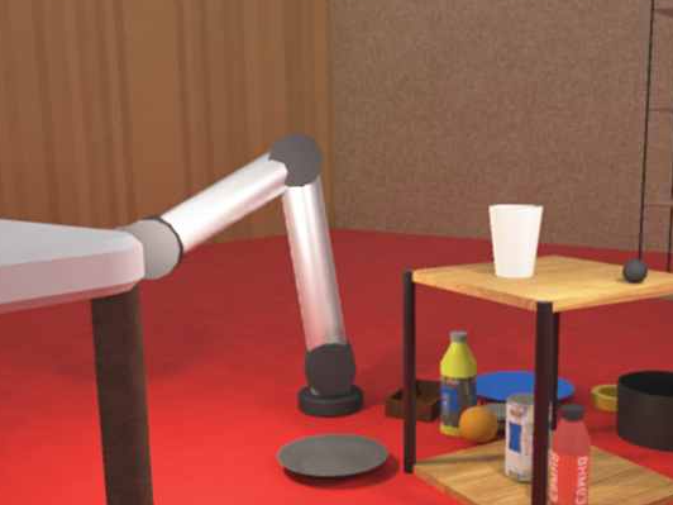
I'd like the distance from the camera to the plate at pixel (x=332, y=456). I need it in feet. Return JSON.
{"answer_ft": 4.3}
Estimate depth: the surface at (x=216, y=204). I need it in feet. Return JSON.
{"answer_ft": 4.6}
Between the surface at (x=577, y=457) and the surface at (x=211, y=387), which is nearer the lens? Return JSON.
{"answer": "surface at (x=577, y=457)"}
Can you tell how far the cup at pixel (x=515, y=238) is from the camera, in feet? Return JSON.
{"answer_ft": 3.7}
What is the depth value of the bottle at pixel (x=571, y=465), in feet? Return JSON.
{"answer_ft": 3.4}
